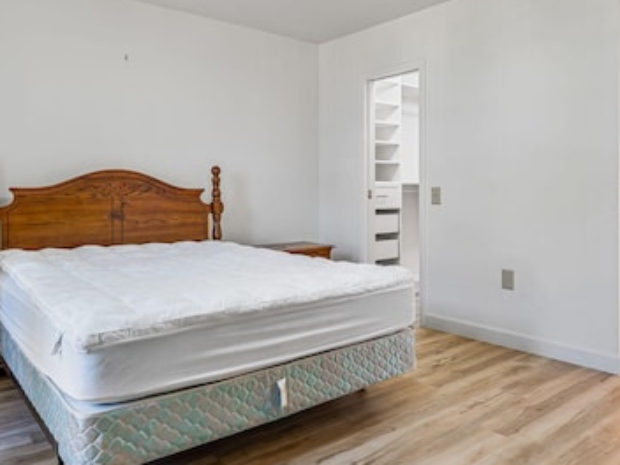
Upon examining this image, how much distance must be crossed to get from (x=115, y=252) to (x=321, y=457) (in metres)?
1.96

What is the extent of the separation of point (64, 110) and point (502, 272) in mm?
3281

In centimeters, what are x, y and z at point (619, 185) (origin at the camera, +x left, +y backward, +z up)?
(-181, -293, 28)

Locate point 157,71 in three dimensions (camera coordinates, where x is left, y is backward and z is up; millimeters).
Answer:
(1203, -4094, 1289)

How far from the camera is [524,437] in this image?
2299mm

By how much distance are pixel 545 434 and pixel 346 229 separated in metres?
2.83

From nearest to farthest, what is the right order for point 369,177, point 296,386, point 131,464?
point 131,464
point 296,386
point 369,177

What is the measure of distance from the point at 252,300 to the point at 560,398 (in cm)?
175

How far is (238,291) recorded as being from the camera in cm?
220

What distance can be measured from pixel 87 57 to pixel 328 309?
274cm

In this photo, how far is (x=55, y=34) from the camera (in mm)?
3609

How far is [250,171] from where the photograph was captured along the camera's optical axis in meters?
4.70

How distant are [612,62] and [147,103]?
128 inches

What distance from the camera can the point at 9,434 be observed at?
2.46m

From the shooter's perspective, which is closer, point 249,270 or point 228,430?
point 228,430

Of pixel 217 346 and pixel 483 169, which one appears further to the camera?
pixel 483 169

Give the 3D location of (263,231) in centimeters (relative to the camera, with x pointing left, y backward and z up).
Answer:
(42, -482, 2)

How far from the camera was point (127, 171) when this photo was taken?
3908 millimetres

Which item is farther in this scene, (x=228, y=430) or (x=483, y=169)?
(x=483, y=169)

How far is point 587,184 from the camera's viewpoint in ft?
10.1

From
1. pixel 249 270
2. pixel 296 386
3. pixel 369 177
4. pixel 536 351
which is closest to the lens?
pixel 296 386

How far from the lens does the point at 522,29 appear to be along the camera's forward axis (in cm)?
333

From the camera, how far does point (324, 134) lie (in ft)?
16.6
